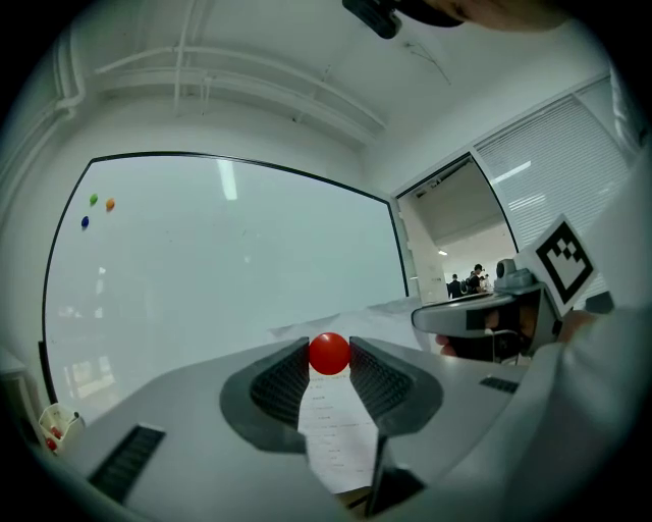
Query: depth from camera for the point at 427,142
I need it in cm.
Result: 115.6 centimeters
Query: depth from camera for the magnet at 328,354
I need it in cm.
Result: 10.4 centimeters
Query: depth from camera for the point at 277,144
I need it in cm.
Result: 122.6 centimeters
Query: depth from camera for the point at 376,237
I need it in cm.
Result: 53.2 centimeters
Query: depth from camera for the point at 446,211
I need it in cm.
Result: 234.7 centimeters
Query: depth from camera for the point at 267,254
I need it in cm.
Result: 33.5 centimeters
